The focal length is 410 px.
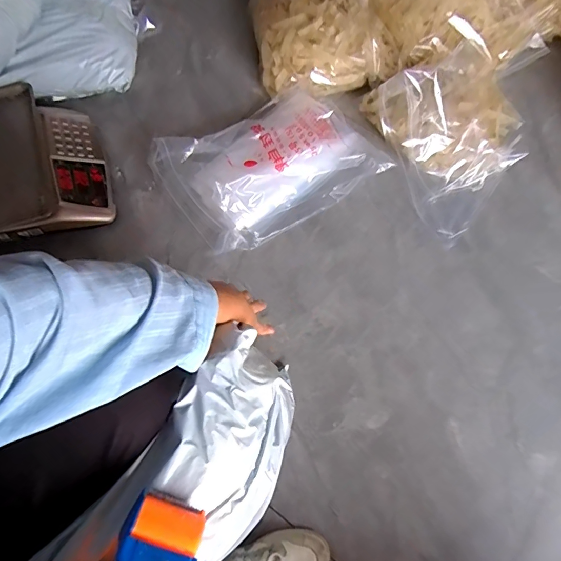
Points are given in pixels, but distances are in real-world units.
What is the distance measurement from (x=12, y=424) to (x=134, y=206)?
2.149 feet

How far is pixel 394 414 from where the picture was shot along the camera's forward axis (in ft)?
2.455

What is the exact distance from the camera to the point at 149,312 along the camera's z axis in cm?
32.9

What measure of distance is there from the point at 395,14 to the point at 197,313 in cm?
90.5

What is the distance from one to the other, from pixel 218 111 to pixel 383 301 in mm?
590

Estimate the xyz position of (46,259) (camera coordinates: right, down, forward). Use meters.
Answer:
(-0.155, -0.014, 0.270)

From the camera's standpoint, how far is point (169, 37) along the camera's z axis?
1.006m

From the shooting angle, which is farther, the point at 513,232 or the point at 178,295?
the point at 513,232

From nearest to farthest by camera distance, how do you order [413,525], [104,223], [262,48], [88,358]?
1. [88,358]
2. [413,525]
3. [104,223]
4. [262,48]

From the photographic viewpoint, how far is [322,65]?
90.2 cm

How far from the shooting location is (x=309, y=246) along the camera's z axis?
85.2cm

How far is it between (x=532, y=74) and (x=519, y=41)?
0.086 meters

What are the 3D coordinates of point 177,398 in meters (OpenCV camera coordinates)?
(-0.100, 0.114, 0.392)

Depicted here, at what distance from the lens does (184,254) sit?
82.3 cm

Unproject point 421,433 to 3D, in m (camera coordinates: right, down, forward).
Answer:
(0.258, 0.278, 0.742)

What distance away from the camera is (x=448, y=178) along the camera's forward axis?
898mm

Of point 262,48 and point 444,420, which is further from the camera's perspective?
point 262,48

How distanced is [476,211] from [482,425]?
440 mm

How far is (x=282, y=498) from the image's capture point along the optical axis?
0.690 meters

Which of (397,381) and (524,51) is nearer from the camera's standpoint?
(397,381)

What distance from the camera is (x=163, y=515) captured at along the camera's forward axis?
32.1 centimetres

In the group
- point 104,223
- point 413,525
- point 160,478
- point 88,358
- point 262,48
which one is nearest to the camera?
point 88,358

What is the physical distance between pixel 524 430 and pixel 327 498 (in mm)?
387
